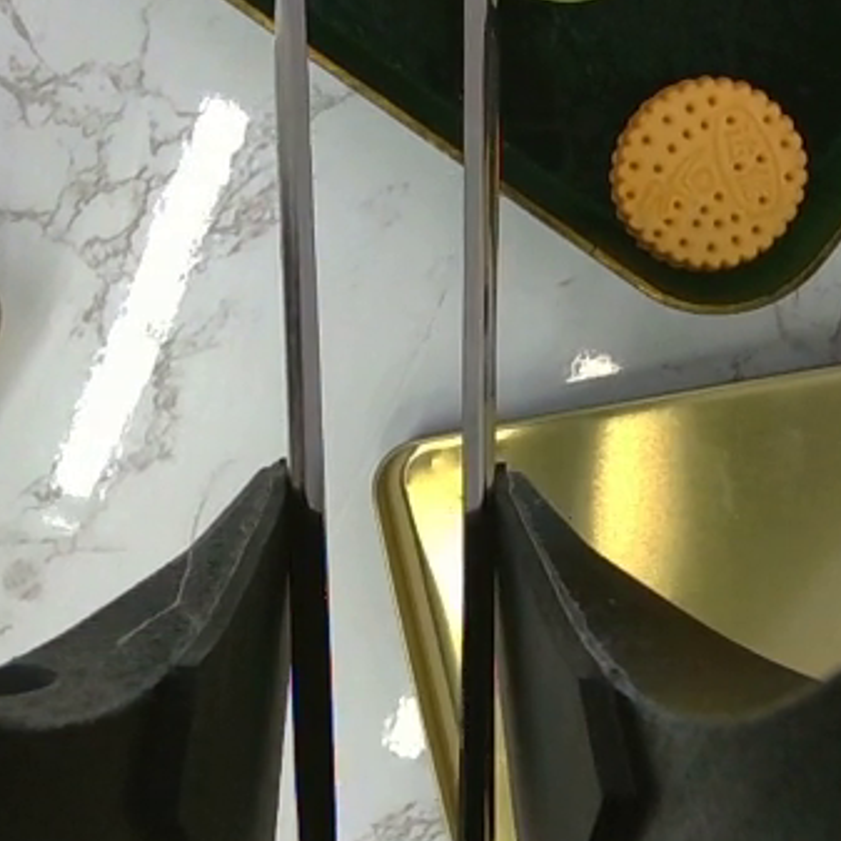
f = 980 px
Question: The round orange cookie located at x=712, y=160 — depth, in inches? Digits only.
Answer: 9.6

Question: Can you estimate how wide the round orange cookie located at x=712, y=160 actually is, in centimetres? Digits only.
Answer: 4.7

